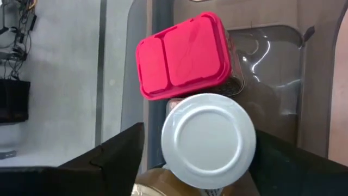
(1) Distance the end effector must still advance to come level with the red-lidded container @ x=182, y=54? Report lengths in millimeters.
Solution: 18 millimeters
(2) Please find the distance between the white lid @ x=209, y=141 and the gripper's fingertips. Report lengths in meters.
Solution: 0.030 meters
